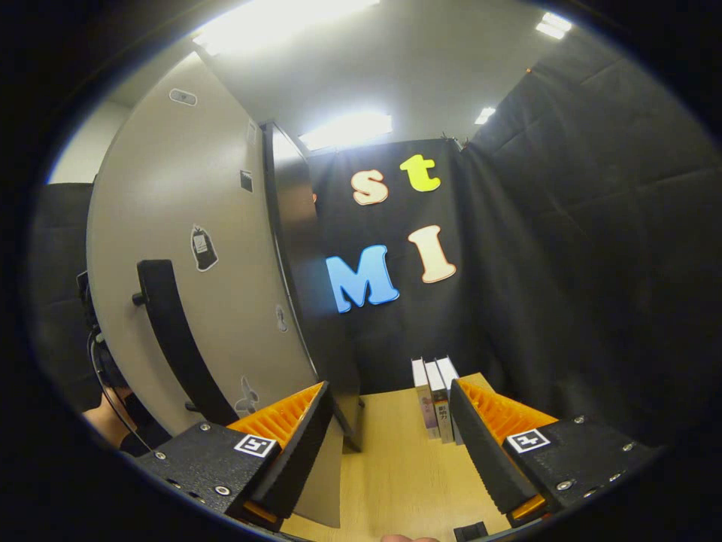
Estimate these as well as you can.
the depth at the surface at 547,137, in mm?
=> The depth is 495 millimetres.
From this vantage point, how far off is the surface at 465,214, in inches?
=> 42.3 inches from the camera.
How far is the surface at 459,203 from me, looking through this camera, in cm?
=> Roughly 110.9 centimetres from the viewpoint.
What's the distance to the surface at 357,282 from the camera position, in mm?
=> 1022 millimetres, roughly.
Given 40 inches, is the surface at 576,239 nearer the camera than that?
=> Yes
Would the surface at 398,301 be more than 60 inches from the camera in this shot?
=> No
